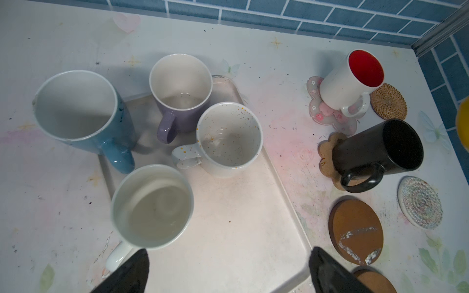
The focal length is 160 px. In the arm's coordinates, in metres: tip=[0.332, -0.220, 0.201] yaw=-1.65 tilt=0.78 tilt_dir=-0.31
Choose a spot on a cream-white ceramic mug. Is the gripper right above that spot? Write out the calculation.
Cream-white ceramic mug: pixel (227, 148)
Where the gripper would land: (204, 222)
Gap right in the image ≈ 0.036 m
Gap up in the image ≈ 0.120 m
Image right, in the arm's axes = (cos(yaw), sin(yaw)) = (cos(-1.65), sin(-1.65)) = (-0.079, -0.997)
Image up, in the arm's axes = (-sin(yaw), cos(yaw)) = (0.997, -0.079)
Move = gap right × image right + gap up × image up = 0.036 × (-0.079, -0.997) + 0.120 × (0.997, -0.079) = (0.117, -0.045) m
Goal = tip + move = (0.332, -0.220) + (0.117, -0.045) = (0.449, -0.265) m
Length of the move = √(0.117² + (-0.045)²) = 0.125 m
Lined up (within 0.02 m)? 0.125 ≥ 0.02, so no
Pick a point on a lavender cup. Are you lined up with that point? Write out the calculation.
Lavender cup: pixel (181, 82)
Where the gripper would land: (204, 222)
Gap right in the image ≈ -0.053 m
Gap up in the image ≈ 0.226 m
Image right, in the arm's axes = (cos(yaw), sin(yaw)) = (cos(-1.65), sin(-1.65)) = (-0.079, -0.997)
Image up, in the arm's axes = (-sin(yaw), cos(yaw)) = (0.997, -0.079)
Move = gap right × image right + gap up × image up = -0.053 × (-0.079, -0.997) + 0.226 × (0.997, -0.079) = (0.230, 0.035) m
Goal = tip + move = (0.332, -0.220) + (0.230, 0.035) = (0.562, -0.185) m
Length of the move = √(0.230² + 0.035²) = 0.233 m
Lined up (within 0.02 m)? 0.233 ≥ 0.02, so no
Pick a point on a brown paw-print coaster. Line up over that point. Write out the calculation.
Brown paw-print coaster: pixel (355, 229)
Where the gripper would land: (204, 222)
Gap right in the image ≈ 0.281 m
Gap up in the image ≈ -0.016 m
Image right, in the arm's axes = (cos(yaw), sin(yaw)) = (cos(-1.65), sin(-1.65)) = (-0.079, -0.997)
Image up, in the arm's axes = (-sin(yaw), cos(yaw)) = (0.997, -0.079)
Move = gap right × image right + gap up × image up = 0.281 × (-0.079, -0.997) + (-0.016) × (0.997, -0.079) = (-0.038, -0.279) m
Goal = tip + move = (0.332, -0.220) + (-0.038, -0.279) = (0.294, -0.499) m
Length of the move = √((-0.038)² + (-0.279)²) = 0.282 m
Lined up before the move (within 0.02 m)? 0.282 ≥ 0.02, so no
